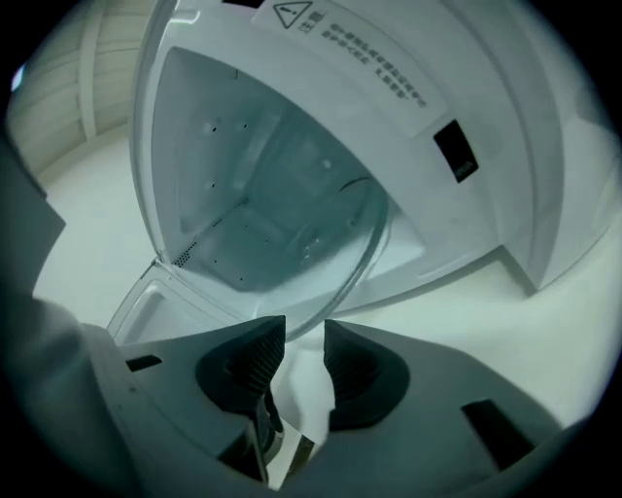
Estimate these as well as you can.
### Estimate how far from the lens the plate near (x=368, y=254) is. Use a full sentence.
The plate near (x=368, y=254) lies at roughly 4.3 in from the camera.

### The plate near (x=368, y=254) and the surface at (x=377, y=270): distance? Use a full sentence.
A straight line from the plate near (x=368, y=254) to the surface at (x=377, y=270) would be 0.8 in long.

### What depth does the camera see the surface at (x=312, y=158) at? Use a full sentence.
Measured from the camera, the surface at (x=312, y=158) is 10.8 in away.

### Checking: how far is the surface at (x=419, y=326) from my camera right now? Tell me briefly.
The depth of the surface at (x=419, y=326) is 3.4 in.

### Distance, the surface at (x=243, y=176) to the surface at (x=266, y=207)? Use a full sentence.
From the surface at (x=243, y=176) to the surface at (x=266, y=207) it is 4.5 in.

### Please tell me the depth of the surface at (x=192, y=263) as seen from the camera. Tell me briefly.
The depth of the surface at (x=192, y=263) is 9.1 in.

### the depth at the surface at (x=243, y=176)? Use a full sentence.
In this image, the depth of the surface at (x=243, y=176) is roughly 11.5 in.

